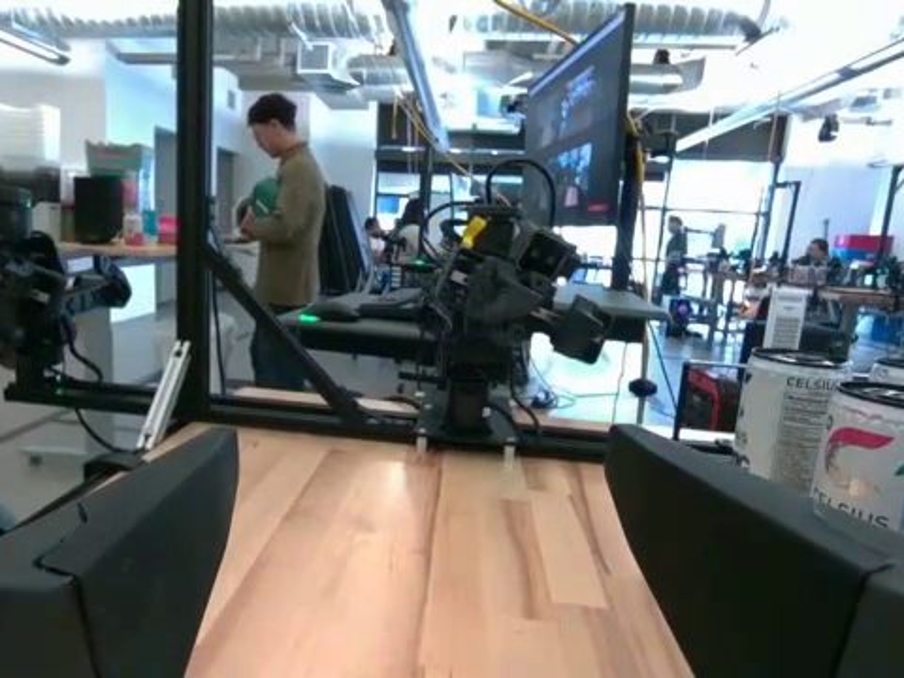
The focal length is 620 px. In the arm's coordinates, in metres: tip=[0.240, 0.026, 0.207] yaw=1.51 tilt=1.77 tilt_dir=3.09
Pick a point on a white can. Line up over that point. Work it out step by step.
White can: pixel (793, 377)
Where the gripper would land: below the picture
Offset right in the picture ~ 0.250 m
Offset up in the picture ~ 0.259 m
Picture right, in the arm's axes = (cos(yaw), sin(yaw)) = (cos(1.51), sin(1.51)) = (0.061, 0.998)
Picture up, in the arm's axes = (-sin(yaw), cos(yaw)) = (-0.998, 0.061)
Move = offset right * picture right + offset up * picture up = 0.250 * (0.061, 0.998) + 0.259 * (-0.998, 0.061) = (-0.243, 0.265) m
Goal = tip + move = (0.240, 0.026) + (-0.243, 0.265) = (-0.003, 0.291) m
Length of the move = sqrt((-0.243)**2 + 0.265**2) = 0.360 m
Lined up before the move (within 0.02 m)? 0.360 >= 0.02, so no
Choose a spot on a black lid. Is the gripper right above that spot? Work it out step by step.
Black lid: pixel (897, 396)
Where the gripper would land: below the picture
Offset right in the picture ~ 0.248 m
Offset up in the picture ~ 0.184 m
Picture right, in the arm's axes = (cos(yaw), sin(yaw)) = (cos(1.51), sin(1.51)) = (0.061, 0.998)
Picture up, in the arm's axes = (-sin(yaw), cos(yaw)) = (-0.998, 0.061)
Move = offset right * picture right + offset up * picture up = 0.248 * (0.061, 0.998) + 0.184 * (-0.998, 0.061) = (-0.169, 0.259) m
Goal = tip + move = (0.240, 0.026) + (-0.169, 0.259) = (0.071, 0.285) m
Length of the move = sqrt((-0.169)**2 + 0.259**2) = 0.309 m
Lined up (within 0.02 m)? 0.309 >= 0.02, so no
